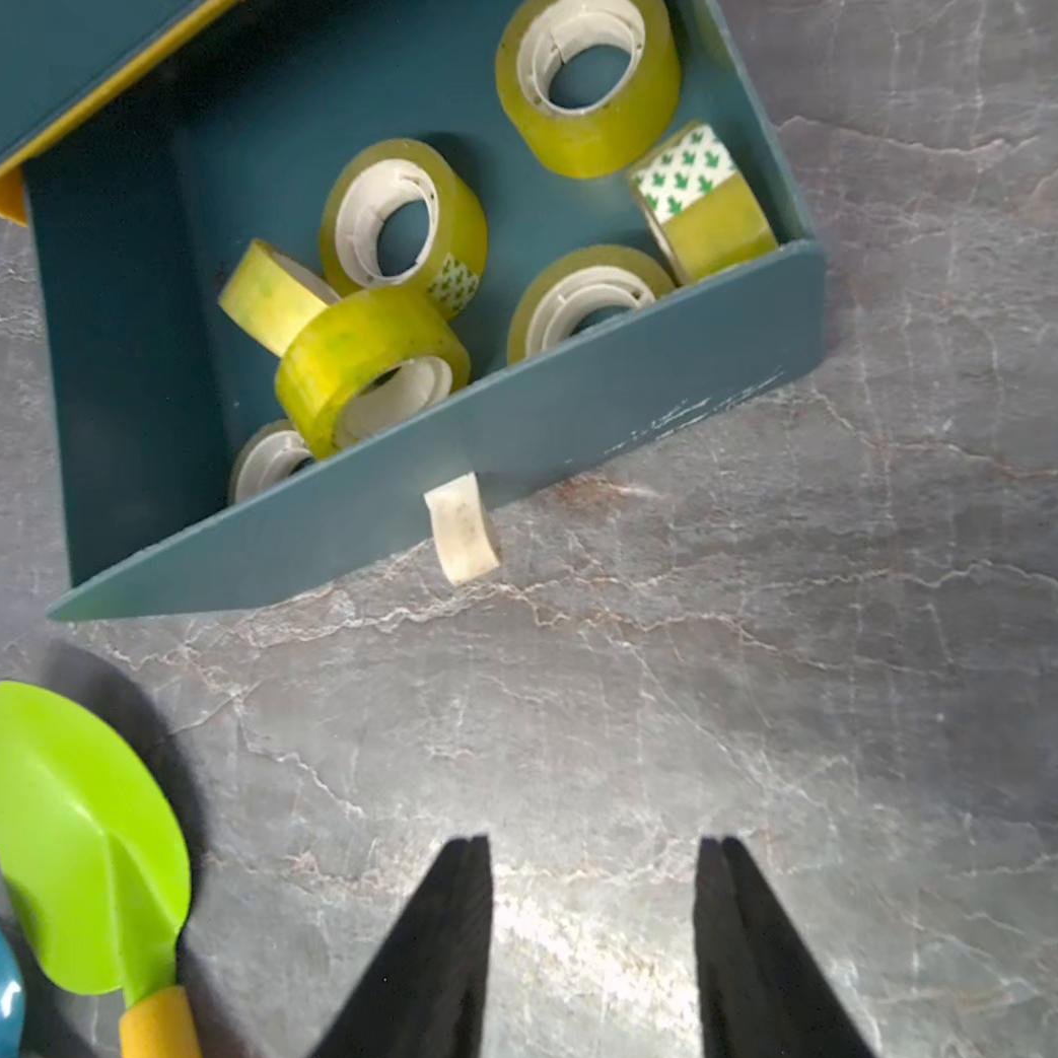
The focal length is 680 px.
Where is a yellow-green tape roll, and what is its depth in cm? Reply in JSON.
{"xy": [596, 6], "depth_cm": 18.7}
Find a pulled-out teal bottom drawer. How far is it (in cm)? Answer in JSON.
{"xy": [347, 61], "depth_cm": 23.4}
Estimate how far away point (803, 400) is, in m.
0.173
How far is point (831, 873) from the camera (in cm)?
15.6
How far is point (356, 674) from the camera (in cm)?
20.5
